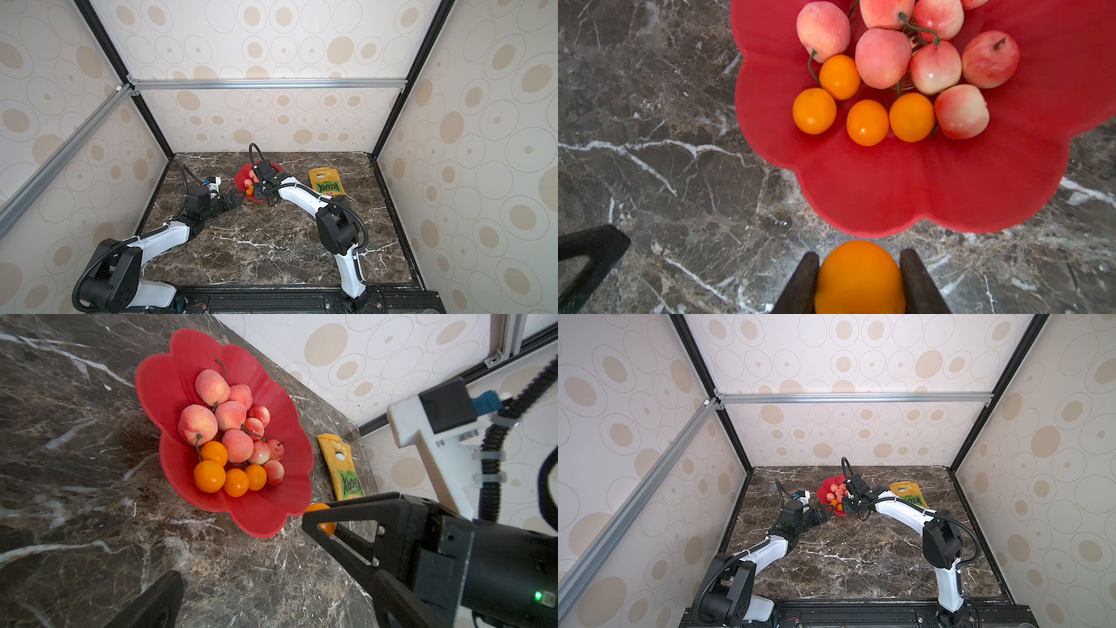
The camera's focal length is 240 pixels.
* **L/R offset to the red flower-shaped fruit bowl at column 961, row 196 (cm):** right: 6
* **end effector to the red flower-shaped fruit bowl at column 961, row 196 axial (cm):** 5
